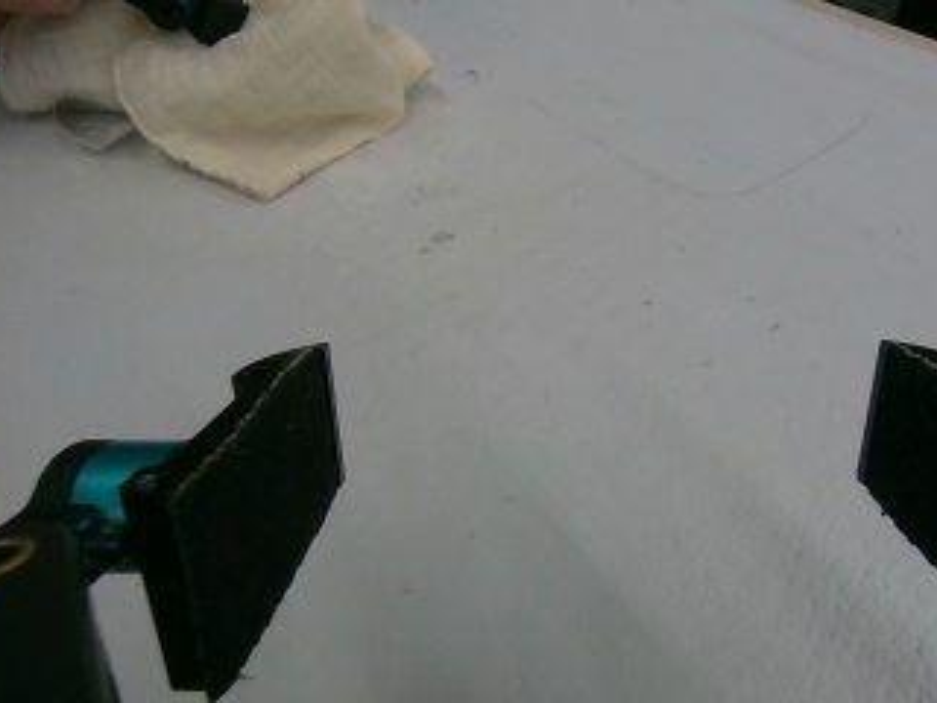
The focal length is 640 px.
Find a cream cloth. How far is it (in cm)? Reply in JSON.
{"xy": [256, 106], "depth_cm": 27.8}
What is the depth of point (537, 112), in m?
0.317
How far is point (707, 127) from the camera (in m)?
0.313
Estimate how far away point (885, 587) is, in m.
0.156
